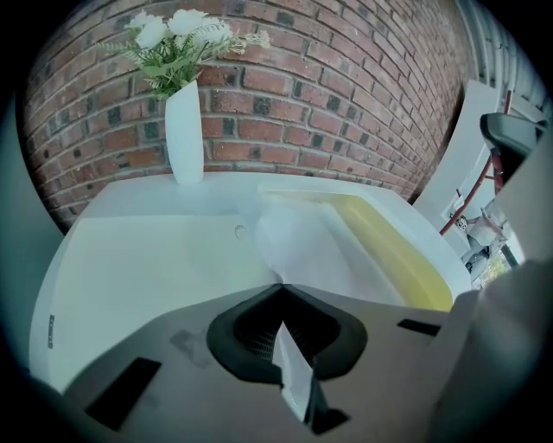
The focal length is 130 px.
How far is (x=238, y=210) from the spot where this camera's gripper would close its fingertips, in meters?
0.15

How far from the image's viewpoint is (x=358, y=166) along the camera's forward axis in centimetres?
44.9

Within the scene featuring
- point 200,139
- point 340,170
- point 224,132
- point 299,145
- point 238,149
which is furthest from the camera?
point 340,170

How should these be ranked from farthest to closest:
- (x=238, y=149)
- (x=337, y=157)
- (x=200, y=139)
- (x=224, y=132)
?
(x=337, y=157) → (x=238, y=149) → (x=224, y=132) → (x=200, y=139)

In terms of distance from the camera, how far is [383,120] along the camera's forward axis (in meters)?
0.33

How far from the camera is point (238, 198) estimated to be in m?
0.24

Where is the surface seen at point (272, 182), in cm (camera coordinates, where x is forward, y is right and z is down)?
(31.7, -1.4, -9.6)

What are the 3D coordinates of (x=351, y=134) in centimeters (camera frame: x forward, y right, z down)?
(34.7, 23.7, -28.1)

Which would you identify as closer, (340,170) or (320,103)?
(320,103)

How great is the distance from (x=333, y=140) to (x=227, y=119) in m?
0.30

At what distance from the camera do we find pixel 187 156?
206 millimetres

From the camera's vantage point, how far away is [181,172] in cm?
21.9

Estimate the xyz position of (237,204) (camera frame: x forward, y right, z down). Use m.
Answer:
(0.229, -0.074, -0.029)

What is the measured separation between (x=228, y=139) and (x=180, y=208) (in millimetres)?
197

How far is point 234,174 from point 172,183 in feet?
0.49

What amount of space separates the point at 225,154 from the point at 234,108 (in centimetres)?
11.0

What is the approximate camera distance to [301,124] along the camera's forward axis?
11.58 inches

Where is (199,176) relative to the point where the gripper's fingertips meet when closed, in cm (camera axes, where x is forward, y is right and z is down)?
(13.8, -17.8, -14.8)

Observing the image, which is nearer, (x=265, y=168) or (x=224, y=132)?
(x=224, y=132)

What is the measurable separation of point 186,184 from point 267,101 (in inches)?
10.20

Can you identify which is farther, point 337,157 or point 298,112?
point 337,157

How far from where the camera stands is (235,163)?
31.8cm

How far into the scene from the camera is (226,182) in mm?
278

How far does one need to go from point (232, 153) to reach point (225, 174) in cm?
5.5

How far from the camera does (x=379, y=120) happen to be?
0.33 meters

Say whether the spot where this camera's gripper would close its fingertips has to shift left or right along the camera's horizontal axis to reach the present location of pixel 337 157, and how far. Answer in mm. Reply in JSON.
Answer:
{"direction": "right", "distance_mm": 194}
